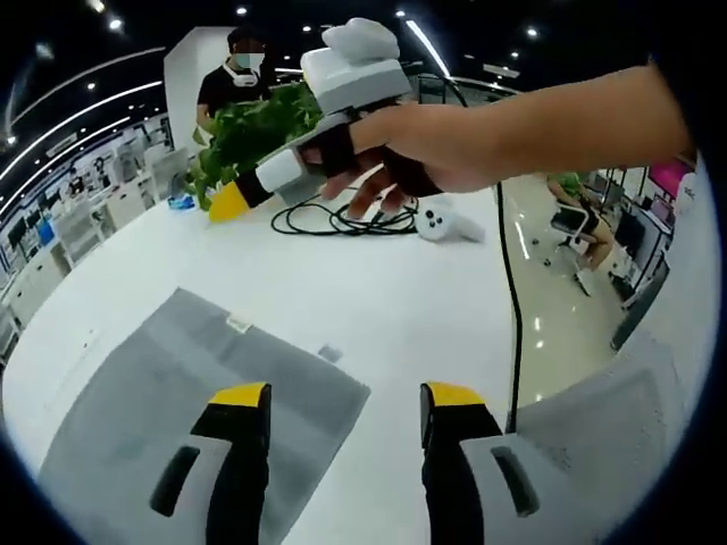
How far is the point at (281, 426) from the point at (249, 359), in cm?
Around 8.8cm.

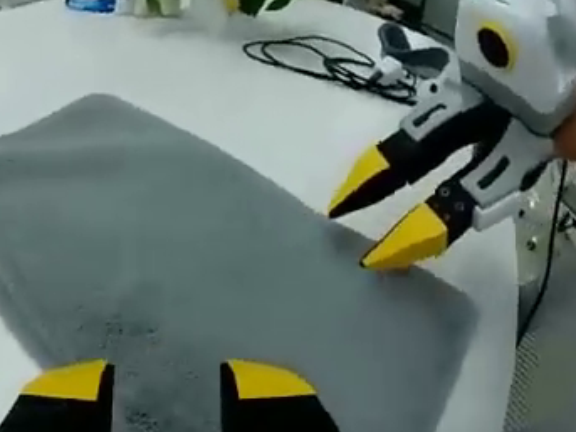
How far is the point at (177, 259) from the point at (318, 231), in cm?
Around 9.6cm.

